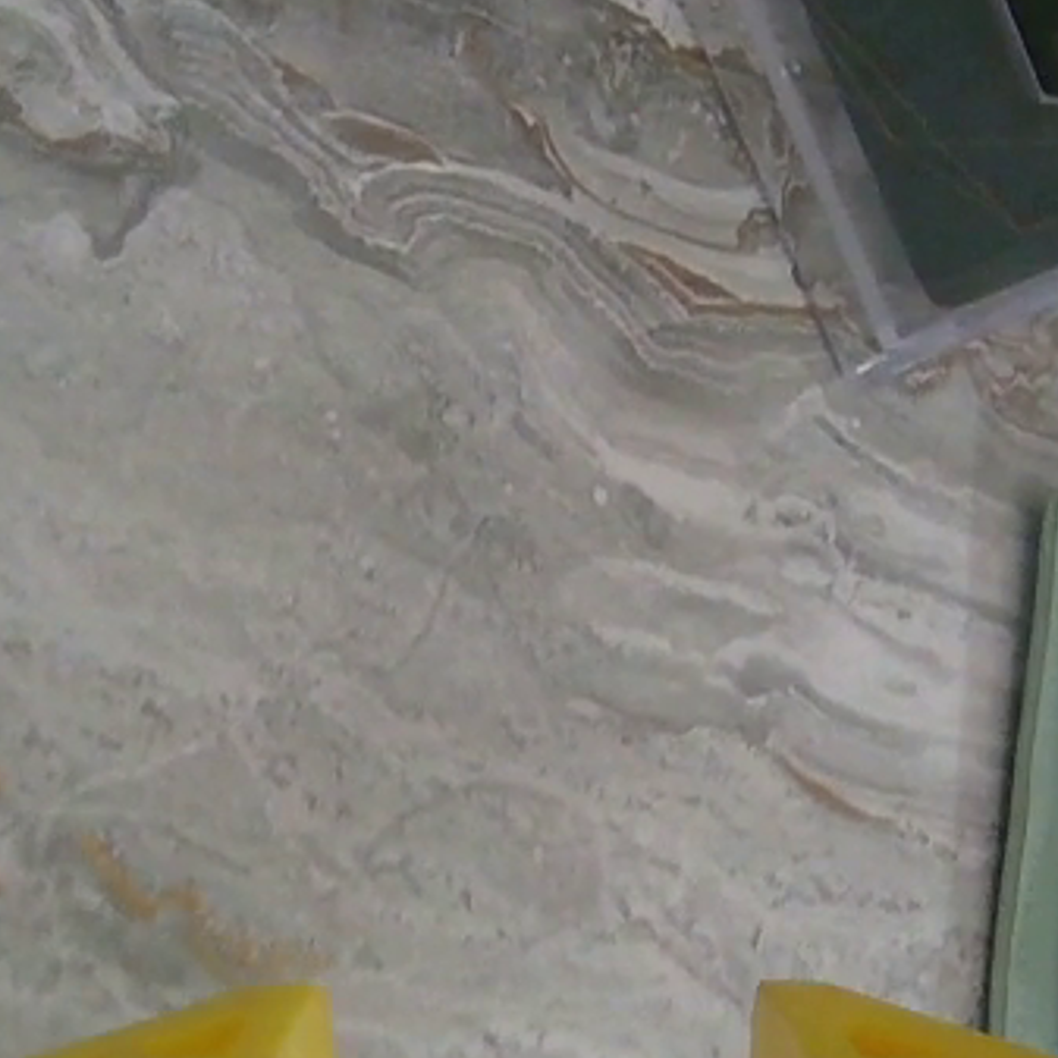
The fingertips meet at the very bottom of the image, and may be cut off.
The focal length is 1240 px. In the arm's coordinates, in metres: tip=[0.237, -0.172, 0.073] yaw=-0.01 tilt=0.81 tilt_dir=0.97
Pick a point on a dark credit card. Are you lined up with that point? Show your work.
Dark credit card: at (999, 183)
Where the gripper would land if lowered vertically: (279, 972)
Gap right in the image: about 0.102 m
Gap up in the image: about 0.115 m
Image right, in the arm's axes = (cos(yaw), sin(yaw)) = (cos(-0.01), sin(-0.01)) = (1.000, -0.010)
Image up, in the arm's axes = (-sin(yaw), cos(yaw)) = (0.010, 1.000)
Move = gap right * image right + gap up * image up = 0.102 * (1.000, -0.010) + 0.115 * (0.010, 1.000) = (0.103, 0.114) m
New position = tip + move = (0.237, -0.172) + (0.103, 0.114) = (0.340, -0.058) m
Length of the move = sqrt(0.103^2 + 0.114^2) = 0.154 m
Lined up (within 0.02 m)? 0.154 >= 0.02, so no
